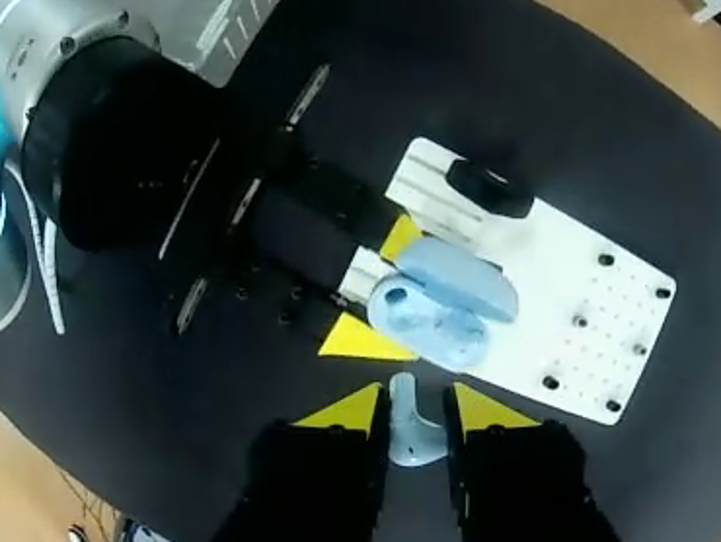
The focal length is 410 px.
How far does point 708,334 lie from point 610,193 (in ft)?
0.686

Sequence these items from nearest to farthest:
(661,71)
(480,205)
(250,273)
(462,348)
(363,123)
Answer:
1. (462,348)
2. (250,273)
3. (480,205)
4. (363,123)
5. (661,71)

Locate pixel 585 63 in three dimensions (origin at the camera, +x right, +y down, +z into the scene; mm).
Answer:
(210, -200, 316)

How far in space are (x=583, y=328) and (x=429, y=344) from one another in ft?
0.809

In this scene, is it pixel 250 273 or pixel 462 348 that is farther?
pixel 250 273

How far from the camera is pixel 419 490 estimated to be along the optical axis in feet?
1.126

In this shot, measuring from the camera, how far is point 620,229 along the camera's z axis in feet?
1.067

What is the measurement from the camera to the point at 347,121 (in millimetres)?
323

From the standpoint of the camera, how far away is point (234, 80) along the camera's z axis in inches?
12.67

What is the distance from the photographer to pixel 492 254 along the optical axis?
0.321 meters

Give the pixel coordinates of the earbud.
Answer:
(404, 425)

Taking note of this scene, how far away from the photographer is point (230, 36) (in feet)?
0.887

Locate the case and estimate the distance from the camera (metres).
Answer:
[443, 297], 0.146 metres

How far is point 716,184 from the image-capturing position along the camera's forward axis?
1.046 ft

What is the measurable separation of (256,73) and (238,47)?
2.9 cm

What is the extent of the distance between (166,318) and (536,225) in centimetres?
32.7

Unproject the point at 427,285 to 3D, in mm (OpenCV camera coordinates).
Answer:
(24, 5, 145)

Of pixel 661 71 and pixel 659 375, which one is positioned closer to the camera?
pixel 659 375

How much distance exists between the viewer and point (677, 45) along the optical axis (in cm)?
100.4
